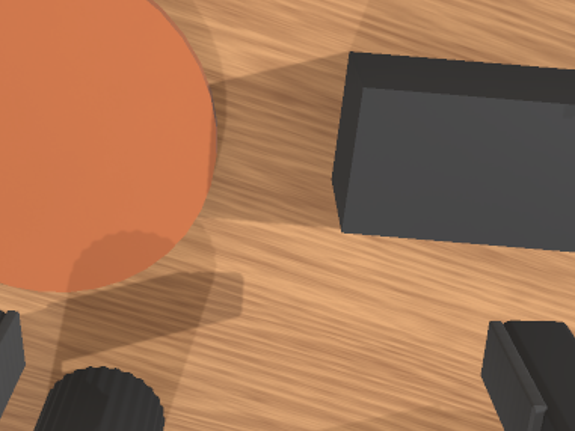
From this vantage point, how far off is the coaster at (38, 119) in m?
0.181 m
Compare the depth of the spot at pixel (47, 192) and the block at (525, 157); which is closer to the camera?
the block at (525, 157)
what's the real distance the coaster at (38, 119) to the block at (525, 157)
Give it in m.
0.110 m
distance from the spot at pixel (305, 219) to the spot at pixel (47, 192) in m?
0.065 m
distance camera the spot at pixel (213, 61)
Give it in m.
0.180 m
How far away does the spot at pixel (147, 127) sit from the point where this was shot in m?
0.182 m
